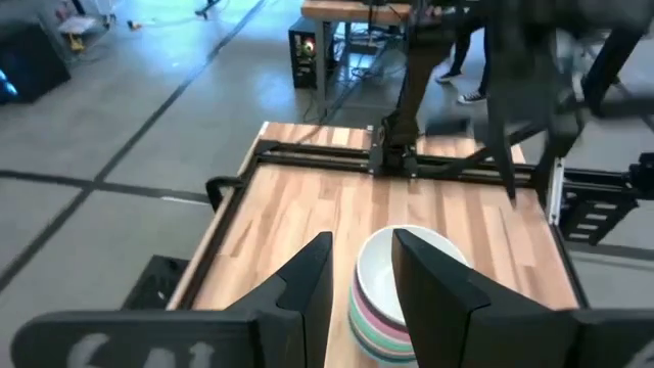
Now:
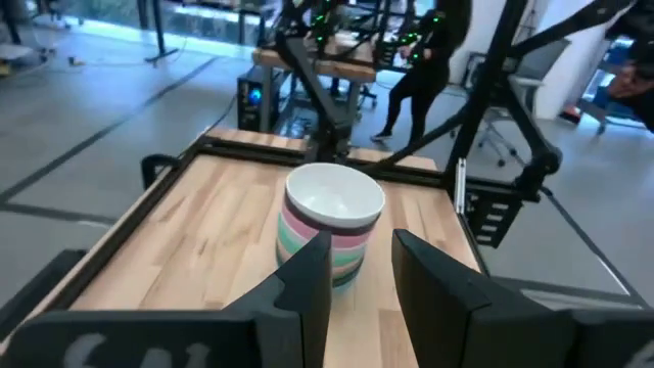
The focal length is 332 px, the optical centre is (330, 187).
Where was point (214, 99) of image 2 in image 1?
[266, 51]
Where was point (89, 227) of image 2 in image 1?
[172, 202]
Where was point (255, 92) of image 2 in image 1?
[308, 43]
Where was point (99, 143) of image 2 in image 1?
[167, 114]
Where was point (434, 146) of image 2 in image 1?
hidden
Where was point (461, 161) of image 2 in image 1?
[558, 160]
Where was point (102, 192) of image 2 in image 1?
[177, 166]
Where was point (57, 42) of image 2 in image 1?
[115, 4]
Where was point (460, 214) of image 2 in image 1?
[553, 224]
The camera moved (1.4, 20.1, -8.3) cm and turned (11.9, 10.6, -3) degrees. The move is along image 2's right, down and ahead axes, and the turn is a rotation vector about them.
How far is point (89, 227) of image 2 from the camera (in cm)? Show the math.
Same point in image 1: (172, 202)
Lens distortion: small
With the camera's turn undone = (172, 202) rotated by (-11.9, -10.6, 3) degrees = (79, 268)
Parallax in y = 268 - 227 = 41 px
Pixels from centre = 268 - 187 = 81 px
Depth = (focal length × move down - pixels from centre × move ahead) / parallax = (332 × 20.1 - 81 × (-8.3)) / 41 = (6673.2 - (-672.3)) / 41 = 7345.5 / 41 = 179.2 cm
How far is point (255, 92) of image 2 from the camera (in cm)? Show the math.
Same point in image 1: (308, 43)
Lens distortion: small
With the camera's turn undone = (308, 43) rotated by (-11.9, -10.6, 3) degrees = (254, 114)
Parallax in y = 114 - 92 = 22 px
Pixels from centre = 114 - 187 = -73 px
Depth = (focal length × move down - pixels from centre × move ahead) / parallax = (332 × 20.1 - (-73) × (-8.3)) / 22 = (6673.2 - 605.9) / 22 = 6067.3 / 22 = 275.8 cm
